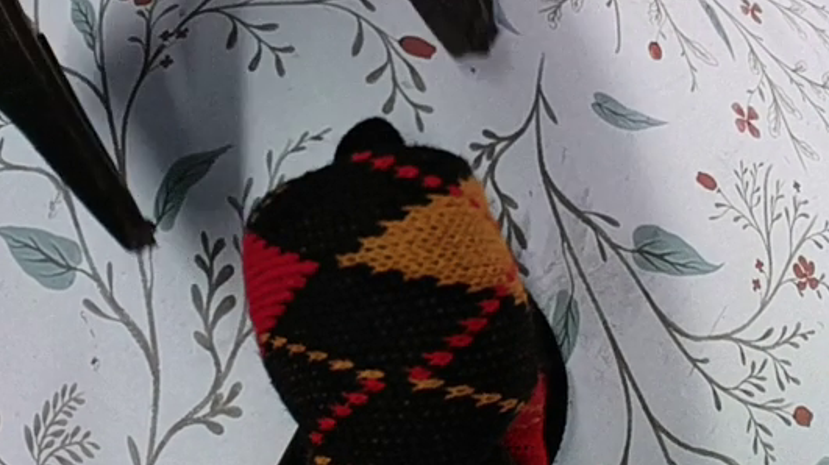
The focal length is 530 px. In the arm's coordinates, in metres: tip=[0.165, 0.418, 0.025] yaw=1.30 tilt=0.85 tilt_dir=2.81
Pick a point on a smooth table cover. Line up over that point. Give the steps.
Smooth table cover: pixel (670, 124)
Going straight down, the gripper lands at: (390, 430)
Offset right in the image ≈ 0.093 m
Offset up in the image ≈ 0.084 m
Image right, in the arm's axes = (cos(yaw), sin(yaw)) = (cos(1.30), sin(1.30)) = (0.267, 0.964)
Image up, in the arm's axes = (-sin(yaw), cos(yaw)) = (-0.964, 0.267)
Move = offset right × image right + offset up × image up = 0.093 × (0.267, 0.964) + 0.084 × (-0.964, 0.267) = (-0.056, 0.112) m
Target = tip + move = (0.165, 0.418) + (-0.056, 0.112) = (0.109, 0.530) m
Length of the move = √((-0.056)² + 0.112²) = 0.125 m
Lined up already (within 0.02 m)? 0.125 ≥ 0.02, so no
